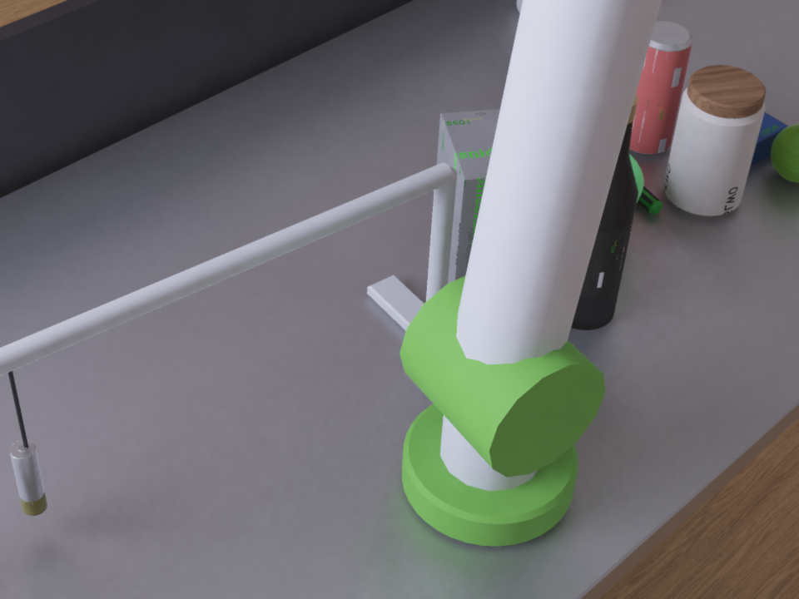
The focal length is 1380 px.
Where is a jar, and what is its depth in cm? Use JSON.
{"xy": [714, 140], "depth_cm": 130.5}
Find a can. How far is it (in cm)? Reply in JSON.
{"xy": [660, 88], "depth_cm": 138.3}
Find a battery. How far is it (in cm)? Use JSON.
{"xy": [28, 477], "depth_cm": 99.8}
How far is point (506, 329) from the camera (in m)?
0.951
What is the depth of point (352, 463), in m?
1.117
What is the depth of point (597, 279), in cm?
120.3
